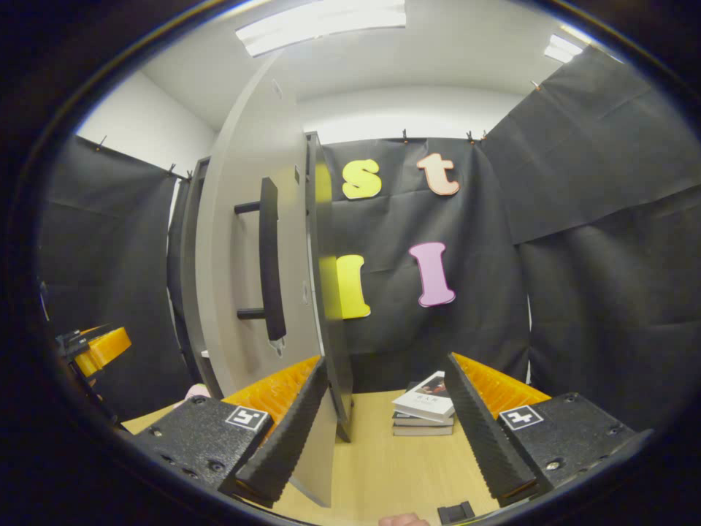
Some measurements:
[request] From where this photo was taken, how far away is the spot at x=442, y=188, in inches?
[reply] Around 38.3 inches.
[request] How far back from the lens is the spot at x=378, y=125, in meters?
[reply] It's 1.180 meters away.
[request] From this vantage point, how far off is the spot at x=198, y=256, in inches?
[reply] It's roughly 5.6 inches from the lens.
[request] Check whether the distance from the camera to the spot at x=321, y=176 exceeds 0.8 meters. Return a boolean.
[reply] False
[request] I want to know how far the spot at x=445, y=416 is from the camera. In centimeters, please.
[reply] Maybe 45.6 centimeters.
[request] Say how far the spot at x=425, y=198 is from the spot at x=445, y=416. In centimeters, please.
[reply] I'd say 96.8 centimeters.
